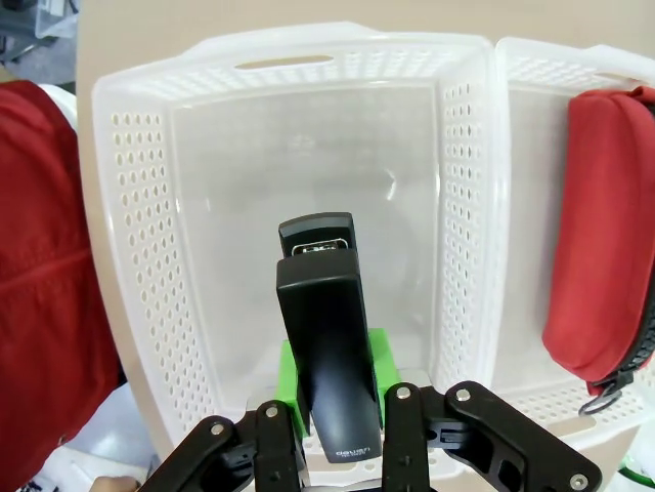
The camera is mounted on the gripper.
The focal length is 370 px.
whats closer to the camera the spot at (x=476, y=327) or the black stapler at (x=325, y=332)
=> The black stapler at (x=325, y=332) is closer to the camera.
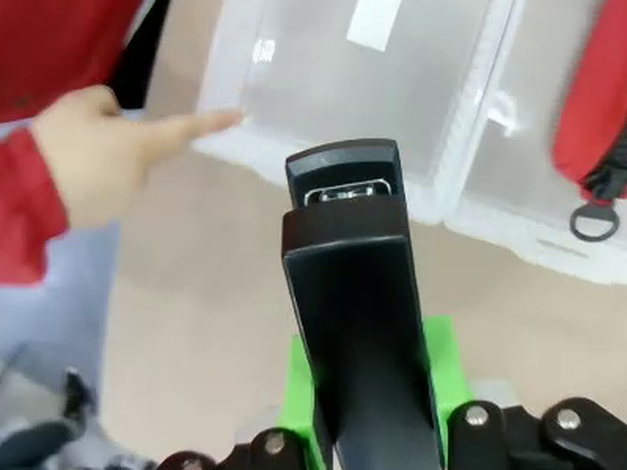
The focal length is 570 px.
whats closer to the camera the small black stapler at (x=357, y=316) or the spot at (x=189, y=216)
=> The small black stapler at (x=357, y=316) is closer to the camera.
